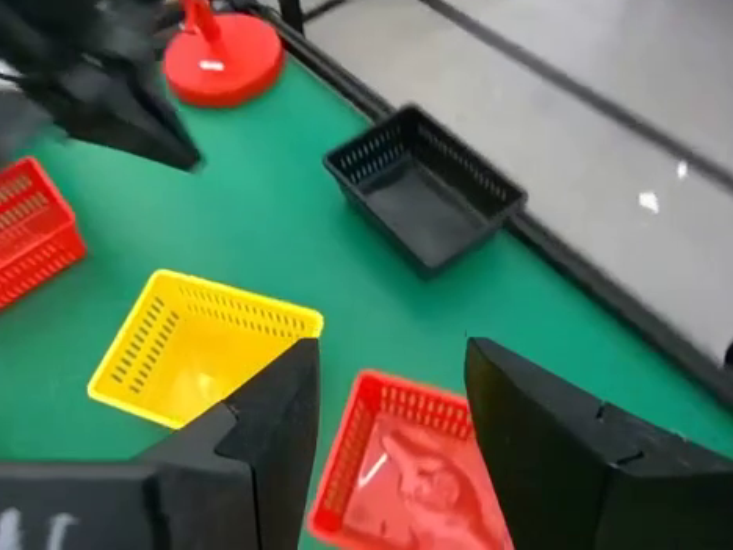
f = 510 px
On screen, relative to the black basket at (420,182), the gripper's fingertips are lower.
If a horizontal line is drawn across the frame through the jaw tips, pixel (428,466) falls below it.
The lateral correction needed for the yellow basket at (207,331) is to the left.
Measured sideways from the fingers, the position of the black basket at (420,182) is 2.6in right.
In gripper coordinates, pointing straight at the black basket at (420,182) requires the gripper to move down.
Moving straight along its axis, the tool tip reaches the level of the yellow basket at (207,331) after 11.7in.
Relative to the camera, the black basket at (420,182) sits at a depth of 19.5in.
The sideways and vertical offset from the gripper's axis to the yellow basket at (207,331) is 5.0in left and 5.9in down.
